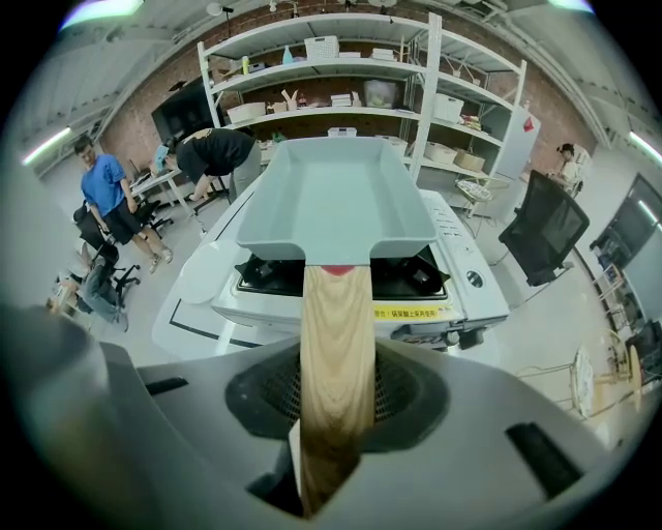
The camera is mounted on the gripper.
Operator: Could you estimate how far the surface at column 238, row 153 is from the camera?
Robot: ~32 in
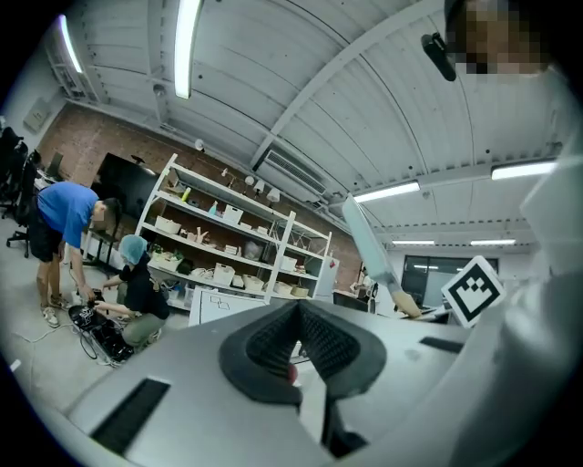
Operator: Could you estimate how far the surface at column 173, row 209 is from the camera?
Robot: ~74 in
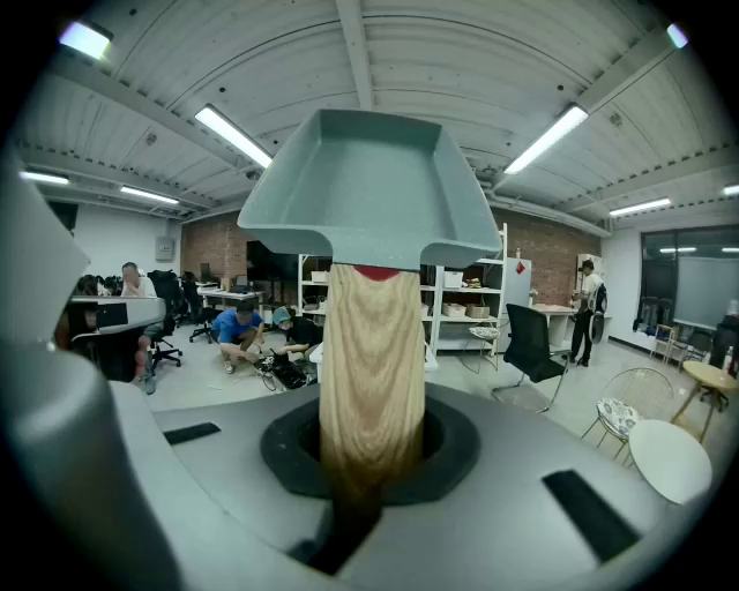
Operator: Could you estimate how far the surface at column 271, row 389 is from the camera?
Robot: ~59 in
